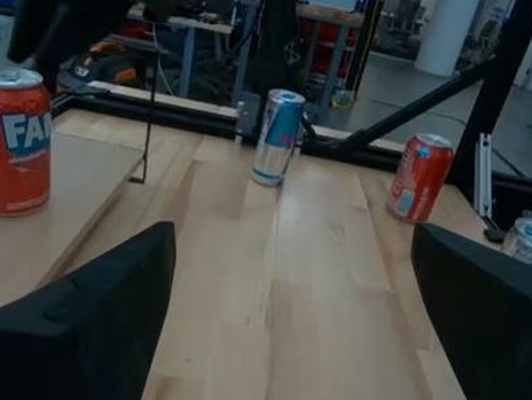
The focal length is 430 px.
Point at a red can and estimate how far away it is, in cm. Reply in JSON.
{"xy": [8, 98], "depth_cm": 34.4}
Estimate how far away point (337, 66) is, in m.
3.229
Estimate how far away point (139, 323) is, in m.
0.080
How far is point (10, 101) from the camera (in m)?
0.345
